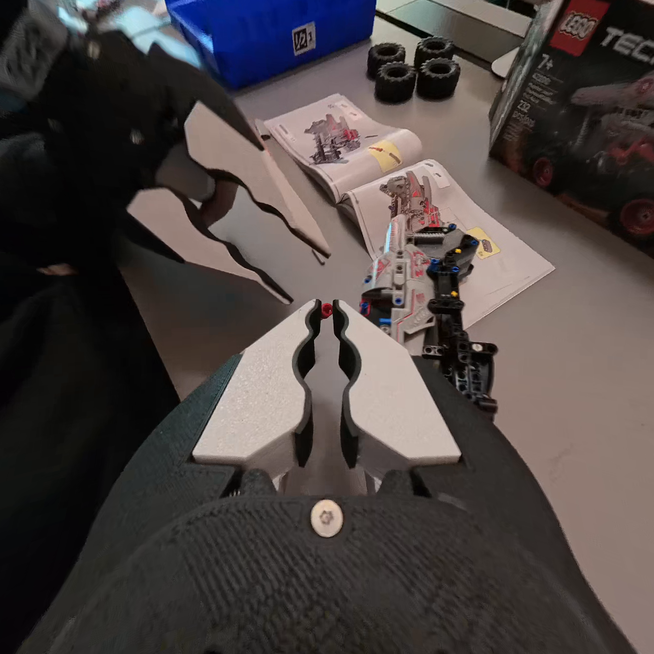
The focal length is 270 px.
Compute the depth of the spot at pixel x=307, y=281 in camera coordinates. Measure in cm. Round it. 28 centimetres.
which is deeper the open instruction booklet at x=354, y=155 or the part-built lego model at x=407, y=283 The open instruction booklet.
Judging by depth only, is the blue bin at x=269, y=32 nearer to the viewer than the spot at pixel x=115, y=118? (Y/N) N.
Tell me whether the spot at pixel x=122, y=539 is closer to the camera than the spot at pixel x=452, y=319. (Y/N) Y.
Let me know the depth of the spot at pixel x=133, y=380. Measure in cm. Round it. 24 centimetres.
